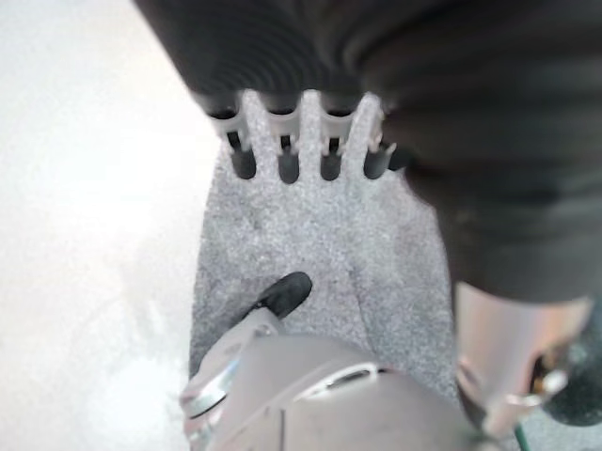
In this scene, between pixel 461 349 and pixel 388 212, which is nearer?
pixel 461 349

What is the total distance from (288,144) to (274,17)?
0.397 feet

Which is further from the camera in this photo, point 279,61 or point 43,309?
point 43,309

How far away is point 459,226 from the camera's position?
0.071 meters

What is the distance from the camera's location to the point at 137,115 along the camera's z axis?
692 millimetres

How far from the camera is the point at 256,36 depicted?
6.7 centimetres

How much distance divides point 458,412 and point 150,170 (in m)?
0.726

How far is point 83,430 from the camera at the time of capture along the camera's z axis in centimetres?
57.0

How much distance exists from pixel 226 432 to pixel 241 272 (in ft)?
1.565

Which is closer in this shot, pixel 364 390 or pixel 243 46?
pixel 243 46

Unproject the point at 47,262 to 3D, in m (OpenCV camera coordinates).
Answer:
(-0.548, 0.044, 0.620)

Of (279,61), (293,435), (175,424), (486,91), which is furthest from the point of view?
(175,424)

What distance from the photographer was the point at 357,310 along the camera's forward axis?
0.624 meters

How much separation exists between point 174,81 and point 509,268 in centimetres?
84.1

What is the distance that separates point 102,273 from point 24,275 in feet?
0.519

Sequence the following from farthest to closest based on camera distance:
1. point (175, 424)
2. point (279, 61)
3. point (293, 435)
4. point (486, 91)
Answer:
point (175, 424) > point (293, 435) > point (279, 61) > point (486, 91)

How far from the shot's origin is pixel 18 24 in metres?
0.720

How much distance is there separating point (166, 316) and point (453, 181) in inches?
26.03

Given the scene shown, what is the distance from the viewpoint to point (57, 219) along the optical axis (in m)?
0.638

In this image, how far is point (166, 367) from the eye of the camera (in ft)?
1.960

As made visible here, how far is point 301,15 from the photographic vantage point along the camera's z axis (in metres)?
0.065

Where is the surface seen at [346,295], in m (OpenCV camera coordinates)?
(0.086, 0.116, 0.629)

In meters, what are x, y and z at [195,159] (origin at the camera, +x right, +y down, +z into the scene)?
(-0.258, -0.191, 0.680)
